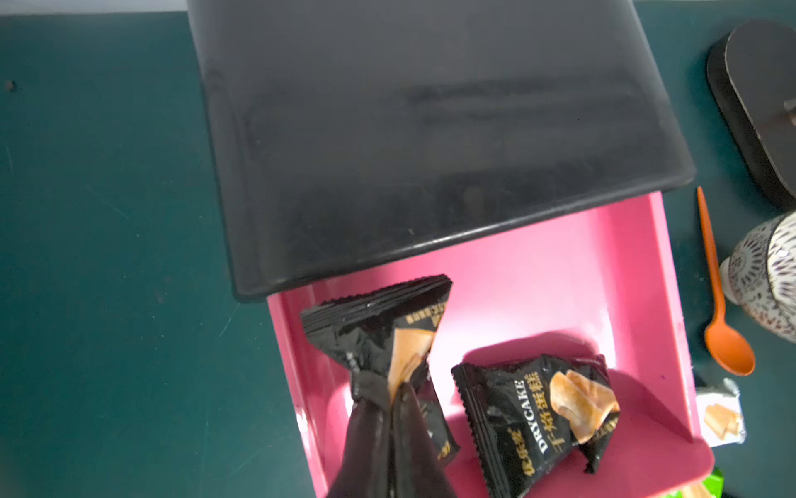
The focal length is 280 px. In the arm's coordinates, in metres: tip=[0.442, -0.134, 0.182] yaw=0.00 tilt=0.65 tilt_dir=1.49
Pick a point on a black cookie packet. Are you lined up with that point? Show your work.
Black cookie packet: at (378, 333)
Going straight down, the gripper lands at: (384, 334)
Error right in the picture ~ -0.006 m
Error up in the picture ~ 0.022 m
Picture right, in the arm's axes = (cos(yaw), sin(yaw)) = (cos(0.00), sin(0.00)) = (1.000, 0.000)
Picture up, in the arm's axes = (-sin(yaw), cos(yaw)) = (0.000, 1.000)
Move = error right * picture right + error up * picture up = -0.006 * (1.000, 0.000) + 0.022 * (0.000, 1.000) = (-0.006, 0.022) m
New position = tip + move = (0.442, -0.134) + (-0.006, 0.022) = (0.436, -0.112) m
Length of the move = sqrt((-0.006)**2 + 0.022**2) = 0.023 m
Lined up (within 0.02 m)? 0.023 >= 0.02, so no
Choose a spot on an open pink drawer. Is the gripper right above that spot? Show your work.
Open pink drawer: at (560, 277)
Going straight down, the gripper lands at: (384, 334)
Error right in the picture ~ 0.107 m
Error up in the picture ~ 0.043 m
Picture right, in the arm's axes = (cos(yaw), sin(yaw)) = (cos(0.00), sin(0.00)) = (1.000, 0.000)
Picture up, in the arm's axes = (-sin(yaw), cos(yaw)) = (0.000, 1.000)
Move = error right * picture right + error up * picture up = 0.107 * (1.000, 0.000) + 0.043 * (0.000, 1.000) = (0.107, 0.043) m
New position = tip + move = (0.442, -0.134) + (0.107, 0.043) = (0.549, -0.091) m
Length of the move = sqrt(0.107**2 + 0.043**2) = 0.115 m
Lined up (within 0.02 m)? 0.115 >= 0.02, so no
